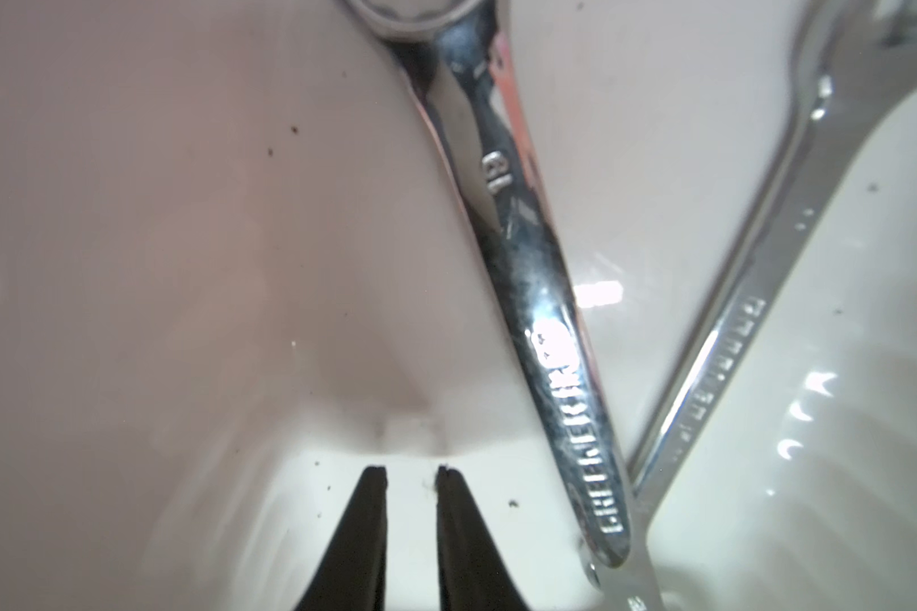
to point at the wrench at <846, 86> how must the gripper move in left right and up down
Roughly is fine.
right by 7 cm and up by 9 cm
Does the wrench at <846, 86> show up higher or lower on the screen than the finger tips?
higher
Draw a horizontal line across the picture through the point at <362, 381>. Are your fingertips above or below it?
below
